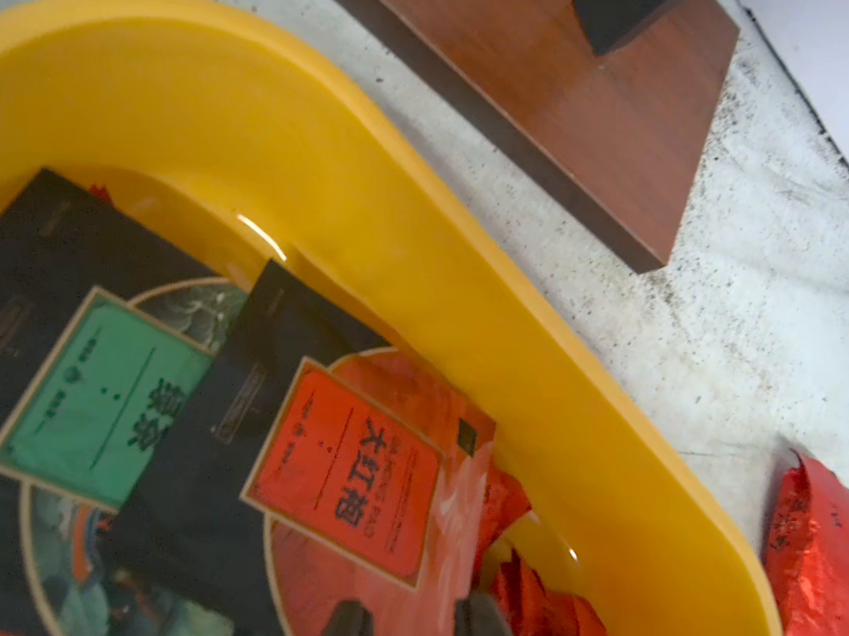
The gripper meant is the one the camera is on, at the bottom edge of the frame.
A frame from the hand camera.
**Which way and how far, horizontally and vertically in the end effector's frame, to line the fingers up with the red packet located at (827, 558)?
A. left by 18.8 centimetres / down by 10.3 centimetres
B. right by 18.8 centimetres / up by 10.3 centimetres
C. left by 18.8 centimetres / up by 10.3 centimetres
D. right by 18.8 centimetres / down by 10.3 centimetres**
D

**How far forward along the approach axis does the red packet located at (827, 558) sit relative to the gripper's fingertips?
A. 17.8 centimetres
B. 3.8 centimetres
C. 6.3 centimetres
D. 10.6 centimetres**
D

